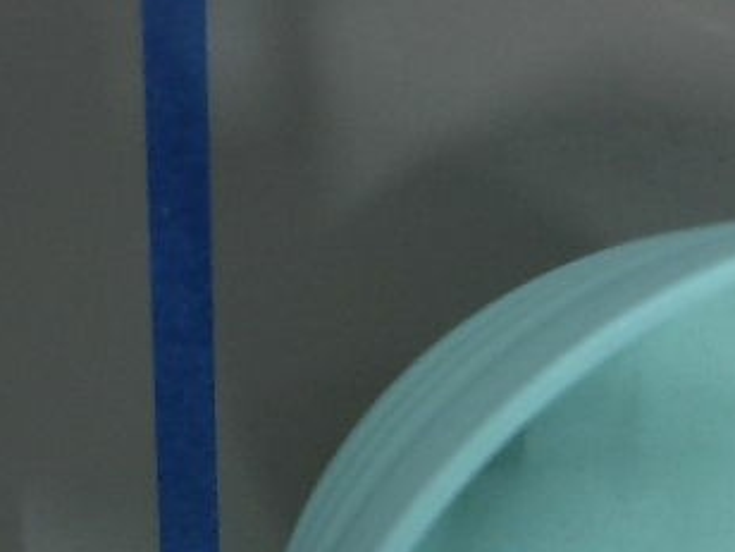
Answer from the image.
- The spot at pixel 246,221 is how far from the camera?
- The depth is 6.8 in.
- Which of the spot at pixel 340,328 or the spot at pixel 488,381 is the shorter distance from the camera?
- The spot at pixel 488,381, I think.
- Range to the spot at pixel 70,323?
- About 6.7 in.
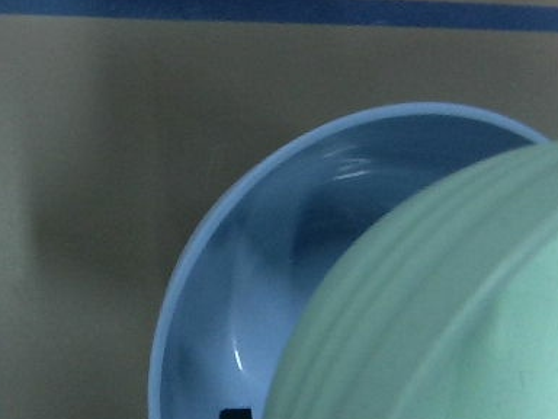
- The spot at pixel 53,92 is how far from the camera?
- The depth is 8.8 in.
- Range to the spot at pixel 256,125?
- About 9.7 in.
